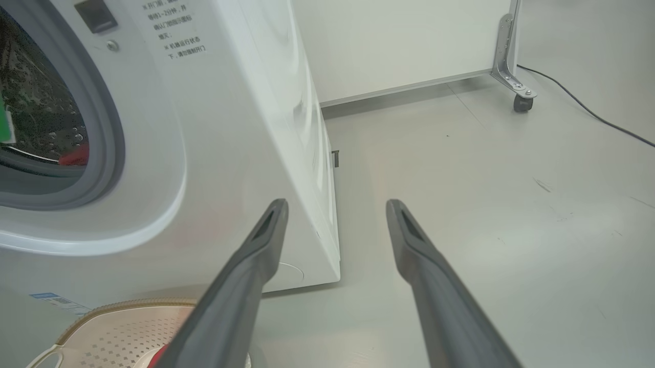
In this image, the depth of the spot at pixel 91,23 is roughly 180 mm.
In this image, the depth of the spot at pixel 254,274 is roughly 76 mm.
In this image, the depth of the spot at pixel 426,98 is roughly 892 mm.
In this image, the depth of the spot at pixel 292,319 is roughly 451 mm.
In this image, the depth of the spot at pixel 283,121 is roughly 284 mm.
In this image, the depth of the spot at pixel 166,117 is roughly 233 mm.
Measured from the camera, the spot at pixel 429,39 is 715 mm away.
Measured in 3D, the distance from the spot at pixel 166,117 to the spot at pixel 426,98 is 886 mm.
